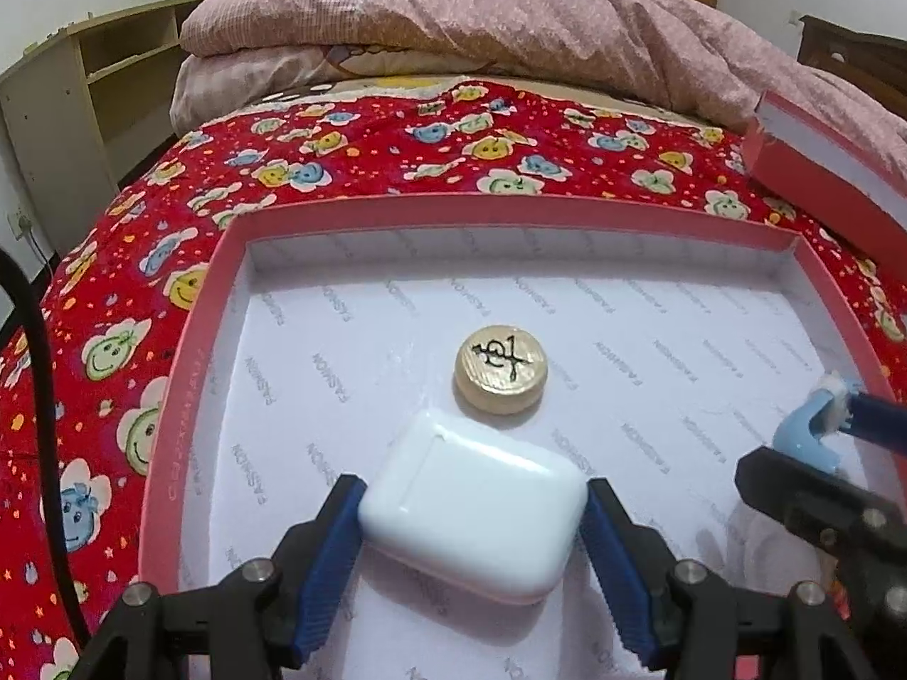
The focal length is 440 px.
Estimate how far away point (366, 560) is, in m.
0.116
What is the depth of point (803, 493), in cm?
8.8
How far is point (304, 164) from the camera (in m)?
0.267
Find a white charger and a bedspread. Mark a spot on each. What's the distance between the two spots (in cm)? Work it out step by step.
White charger: at (478, 508), depth ≈ 10.2 cm
Bedspread: at (118, 302), depth ≈ 16.9 cm
Difference across the image ≈ 19.5 cm
Depth difference = 16.9 - 10.2 = 6.7 cm
Total distance = √(difference across the image² + depth difference²) = √(19.5² + 6.7²) = 20.6 cm
